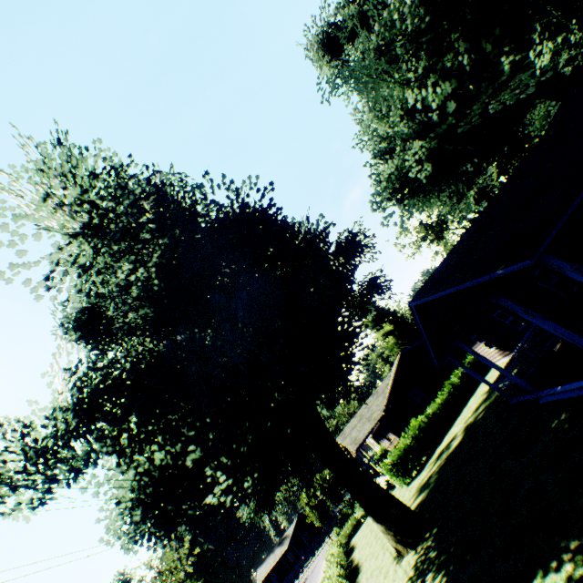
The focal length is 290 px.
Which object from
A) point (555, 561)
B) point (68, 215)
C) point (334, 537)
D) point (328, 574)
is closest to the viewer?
point (555, 561)

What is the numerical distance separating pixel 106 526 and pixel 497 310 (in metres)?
23.3

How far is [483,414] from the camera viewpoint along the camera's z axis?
17.4 metres

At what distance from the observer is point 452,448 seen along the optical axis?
18.5 m

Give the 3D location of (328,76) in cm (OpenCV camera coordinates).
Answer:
(331, -1925, 2616)

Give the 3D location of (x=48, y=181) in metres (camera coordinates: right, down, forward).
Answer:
(-11.22, -5.07, 13.47)

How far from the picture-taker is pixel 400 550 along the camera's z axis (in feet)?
44.0

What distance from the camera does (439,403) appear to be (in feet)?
84.1

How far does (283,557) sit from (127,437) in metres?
74.3

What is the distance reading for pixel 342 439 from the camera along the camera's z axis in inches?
1203

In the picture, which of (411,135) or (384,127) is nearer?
(411,135)

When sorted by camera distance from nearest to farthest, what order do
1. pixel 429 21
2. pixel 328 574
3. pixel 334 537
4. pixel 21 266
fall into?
pixel 21 266 < pixel 429 21 < pixel 328 574 < pixel 334 537

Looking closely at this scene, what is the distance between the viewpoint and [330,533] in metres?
53.1

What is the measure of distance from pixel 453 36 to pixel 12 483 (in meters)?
30.4

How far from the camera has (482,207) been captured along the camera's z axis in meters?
26.2

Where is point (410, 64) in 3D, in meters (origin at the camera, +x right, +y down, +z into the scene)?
(6.21, -11.87, 15.23)

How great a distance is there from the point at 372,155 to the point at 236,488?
2470 centimetres

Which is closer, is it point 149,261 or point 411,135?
point 149,261

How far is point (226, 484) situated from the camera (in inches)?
425

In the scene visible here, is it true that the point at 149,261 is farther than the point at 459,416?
No

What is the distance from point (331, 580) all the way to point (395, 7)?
33.8 metres

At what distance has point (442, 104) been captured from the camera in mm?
21516

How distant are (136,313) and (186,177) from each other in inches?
429
